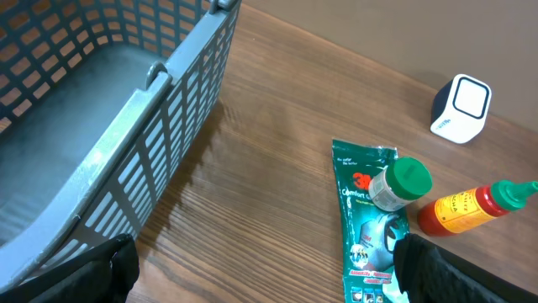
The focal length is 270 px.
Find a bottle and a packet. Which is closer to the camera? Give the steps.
Bottle: pixel (462, 210), depth ≈ 40.7 cm
Packet: pixel (374, 227), depth ≈ 45.0 cm
Compare the depths: 40.7 < 45.0
Answer: bottle
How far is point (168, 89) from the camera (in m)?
0.215
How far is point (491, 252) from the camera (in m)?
0.492
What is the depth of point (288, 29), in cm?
68.3
